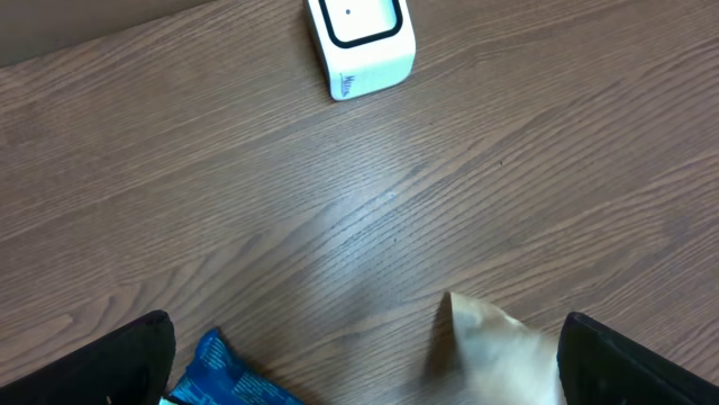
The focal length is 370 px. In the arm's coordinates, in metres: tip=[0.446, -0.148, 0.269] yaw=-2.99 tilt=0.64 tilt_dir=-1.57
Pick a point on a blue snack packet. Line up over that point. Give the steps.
Blue snack packet: pixel (218, 381)
Where the gripper would land: (329, 284)
Offset right in the picture ~ -0.093 m
Offset up in the picture ~ -0.080 m
Picture right, in the arm's axes = (cos(yaw), sin(yaw)) = (cos(-2.99), sin(-2.99)) = (-0.989, -0.151)
Picture up, in the arm's axes = (-sin(yaw), cos(yaw)) = (0.151, -0.989)
Move = offset right * picture right + offset up * picture up = -0.093 * (-0.989, -0.151) + (-0.080) * (0.151, -0.989) = (0.080, 0.093) m
Goal = tip + move = (0.446, -0.148) + (0.080, 0.093) = (0.526, -0.055) m
Distance to move = sqrt(0.080**2 + 0.093**2) = 0.123 m
Lined up before moving (within 0.02 m)? 0.123 >= 0.02, so no
